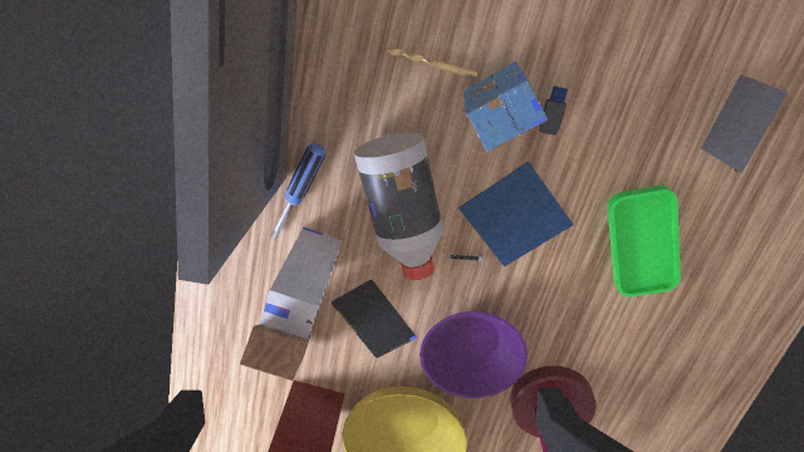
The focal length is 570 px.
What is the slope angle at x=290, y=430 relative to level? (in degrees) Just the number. 90
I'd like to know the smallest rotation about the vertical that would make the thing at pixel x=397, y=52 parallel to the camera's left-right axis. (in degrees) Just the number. 15
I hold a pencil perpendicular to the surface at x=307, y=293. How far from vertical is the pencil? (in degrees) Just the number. 90
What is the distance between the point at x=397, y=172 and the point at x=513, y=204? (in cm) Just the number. 13.0
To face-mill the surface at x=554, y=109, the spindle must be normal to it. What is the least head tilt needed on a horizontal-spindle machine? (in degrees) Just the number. 89
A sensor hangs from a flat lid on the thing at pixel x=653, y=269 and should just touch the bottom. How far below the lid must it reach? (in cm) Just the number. 0.8
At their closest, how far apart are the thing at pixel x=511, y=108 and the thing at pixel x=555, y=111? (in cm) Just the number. 1.1
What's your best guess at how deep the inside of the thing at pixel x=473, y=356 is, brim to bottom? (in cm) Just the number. 2.9
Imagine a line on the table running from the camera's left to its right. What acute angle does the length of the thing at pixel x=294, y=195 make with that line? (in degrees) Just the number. 62
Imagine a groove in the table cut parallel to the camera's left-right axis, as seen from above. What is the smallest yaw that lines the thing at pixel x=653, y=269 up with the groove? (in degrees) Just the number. 77
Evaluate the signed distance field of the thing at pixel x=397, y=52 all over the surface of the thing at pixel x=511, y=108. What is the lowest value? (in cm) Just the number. 0.4
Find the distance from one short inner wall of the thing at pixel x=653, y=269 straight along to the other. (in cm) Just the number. 10.2
